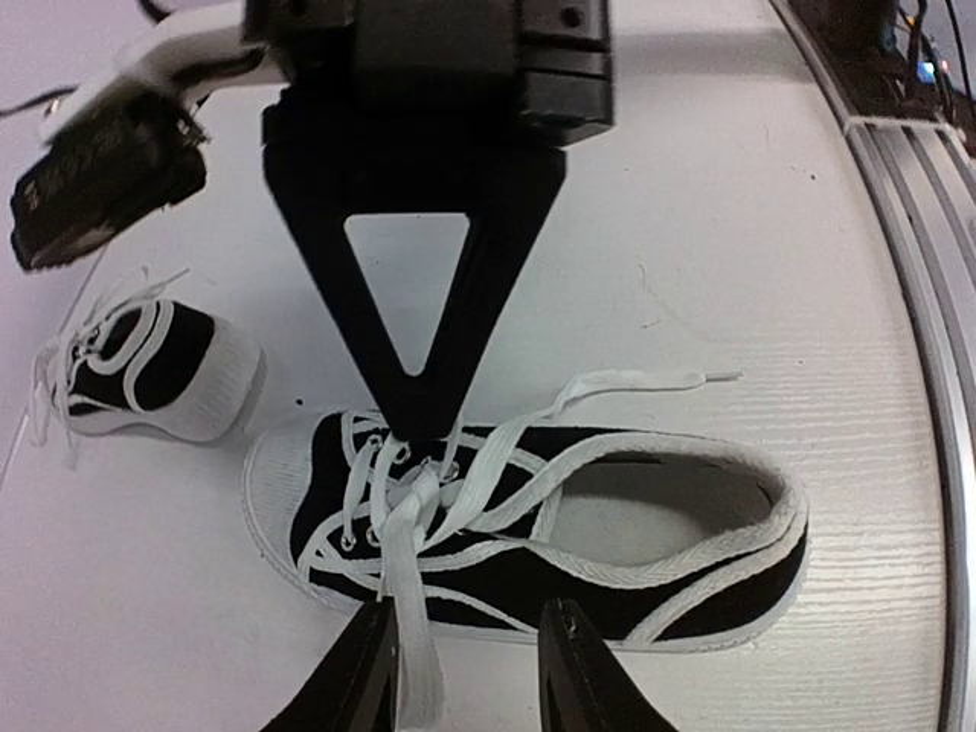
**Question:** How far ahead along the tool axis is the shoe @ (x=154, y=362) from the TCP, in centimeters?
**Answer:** ~15.5 centimeters

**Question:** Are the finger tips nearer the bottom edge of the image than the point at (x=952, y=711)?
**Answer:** no

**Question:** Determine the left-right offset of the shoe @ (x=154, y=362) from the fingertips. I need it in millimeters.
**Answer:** 172 millimeters left

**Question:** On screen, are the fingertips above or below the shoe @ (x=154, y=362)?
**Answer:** below

